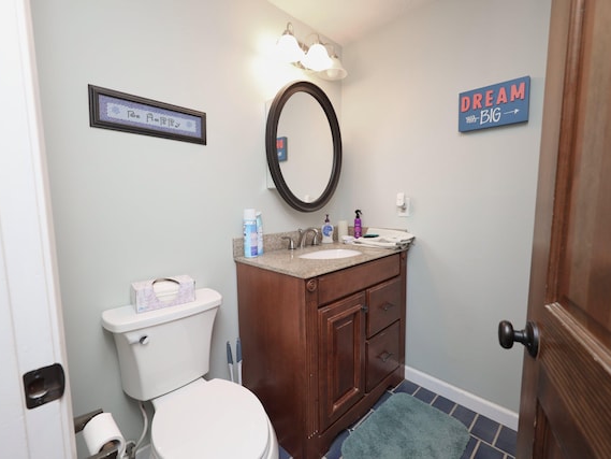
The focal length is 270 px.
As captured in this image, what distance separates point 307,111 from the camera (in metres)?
1.77

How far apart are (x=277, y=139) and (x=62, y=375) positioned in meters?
1.40

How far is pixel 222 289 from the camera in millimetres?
1440

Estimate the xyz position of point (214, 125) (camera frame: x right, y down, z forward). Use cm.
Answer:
(-46, -53, 137)

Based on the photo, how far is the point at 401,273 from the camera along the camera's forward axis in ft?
5.63

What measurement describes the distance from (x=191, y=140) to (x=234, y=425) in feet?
3.89

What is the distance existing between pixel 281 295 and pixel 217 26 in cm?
136

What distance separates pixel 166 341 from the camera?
108 cm

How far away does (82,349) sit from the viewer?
1.05m

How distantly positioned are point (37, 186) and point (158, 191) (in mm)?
819

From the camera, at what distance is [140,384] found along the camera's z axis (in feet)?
3.47

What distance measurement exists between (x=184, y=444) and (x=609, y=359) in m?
1.03

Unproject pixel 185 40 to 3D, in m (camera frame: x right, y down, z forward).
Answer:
(-0.55, -0.87, 1.25)

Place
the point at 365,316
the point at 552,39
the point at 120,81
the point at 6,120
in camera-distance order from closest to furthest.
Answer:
the point at 6,120 < the point at 552,39 < the point at 120,81 < the point at 365,316

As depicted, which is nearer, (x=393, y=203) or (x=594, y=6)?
(x=594, y=6)

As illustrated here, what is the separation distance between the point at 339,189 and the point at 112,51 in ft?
4.89

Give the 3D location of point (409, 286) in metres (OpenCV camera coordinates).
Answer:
(0.70, 0.38, 1.78)

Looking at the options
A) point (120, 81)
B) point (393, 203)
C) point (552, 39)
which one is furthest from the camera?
point (393, 203)

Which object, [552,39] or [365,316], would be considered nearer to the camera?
[552,39]

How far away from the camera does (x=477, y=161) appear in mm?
1448

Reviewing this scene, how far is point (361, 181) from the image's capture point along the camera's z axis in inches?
77.2

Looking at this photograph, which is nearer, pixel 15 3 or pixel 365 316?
pixel 15 3

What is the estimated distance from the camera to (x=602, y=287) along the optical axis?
0.37 meters
